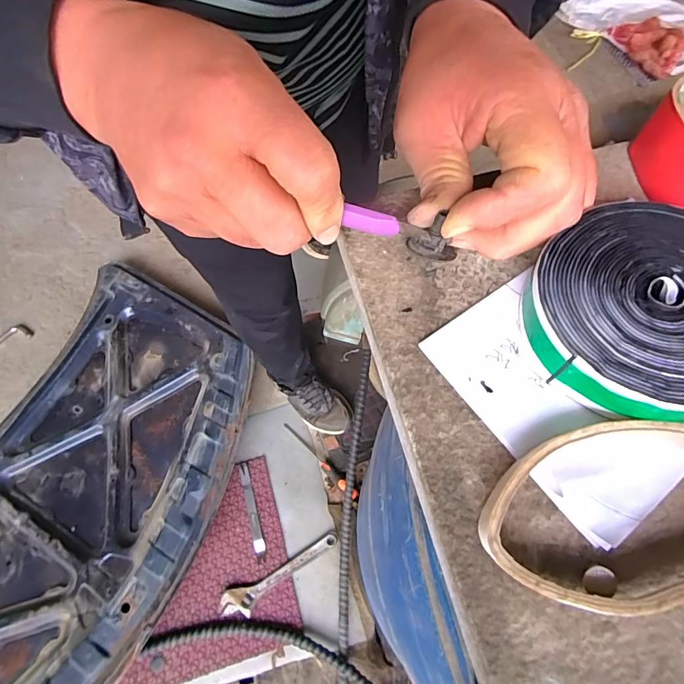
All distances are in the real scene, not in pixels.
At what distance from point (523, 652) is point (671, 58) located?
2597 mm

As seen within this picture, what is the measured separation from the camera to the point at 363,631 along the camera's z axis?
92.8cm

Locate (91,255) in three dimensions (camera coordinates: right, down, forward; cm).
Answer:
(-86.3, -30.0, 147.4)

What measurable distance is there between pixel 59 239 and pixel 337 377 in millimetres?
1148

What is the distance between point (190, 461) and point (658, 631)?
1.03 metres

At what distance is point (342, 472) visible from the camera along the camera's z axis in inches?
42.58

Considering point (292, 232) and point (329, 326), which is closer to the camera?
point (292, 232)

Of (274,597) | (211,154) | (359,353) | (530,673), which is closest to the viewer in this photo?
(530,673)

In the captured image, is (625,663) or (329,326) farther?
(329,326)

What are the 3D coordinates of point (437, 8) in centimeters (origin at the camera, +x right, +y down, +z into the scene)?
(4.9, -17.2, 22.0)

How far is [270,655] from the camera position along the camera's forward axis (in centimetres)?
91.0

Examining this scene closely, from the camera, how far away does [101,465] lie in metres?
1.09

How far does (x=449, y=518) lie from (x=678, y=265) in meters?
0.14

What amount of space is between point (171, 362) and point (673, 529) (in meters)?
1.21

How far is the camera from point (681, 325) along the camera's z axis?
170 millimetres

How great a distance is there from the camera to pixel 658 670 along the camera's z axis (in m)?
0.14

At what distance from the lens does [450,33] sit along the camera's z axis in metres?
0.20

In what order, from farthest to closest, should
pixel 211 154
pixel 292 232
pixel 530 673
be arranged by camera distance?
pixel 292 232 → pixel 211 154 → pixel 530 673

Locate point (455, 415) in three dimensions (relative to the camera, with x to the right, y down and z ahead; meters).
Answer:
(0.049, 0.031, 0.183)

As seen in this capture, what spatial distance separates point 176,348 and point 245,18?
1.09 m

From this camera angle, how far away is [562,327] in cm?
17.2

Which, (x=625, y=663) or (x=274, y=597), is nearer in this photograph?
(x=625, y=663)

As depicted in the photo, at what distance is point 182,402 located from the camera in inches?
45.01
